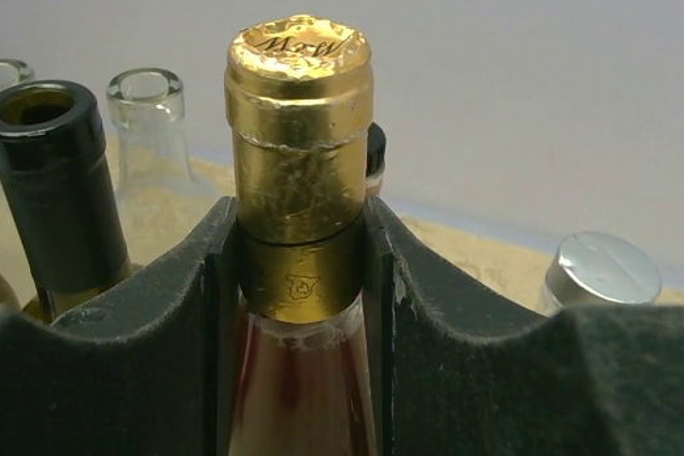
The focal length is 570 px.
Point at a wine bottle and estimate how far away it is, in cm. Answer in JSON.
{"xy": [41, 131], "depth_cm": 13.8}
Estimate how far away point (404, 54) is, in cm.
46.8
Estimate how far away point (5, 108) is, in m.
0.148
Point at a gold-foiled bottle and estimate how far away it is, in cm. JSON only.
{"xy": [299, 79], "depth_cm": 9.6}
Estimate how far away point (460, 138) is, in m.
0.491
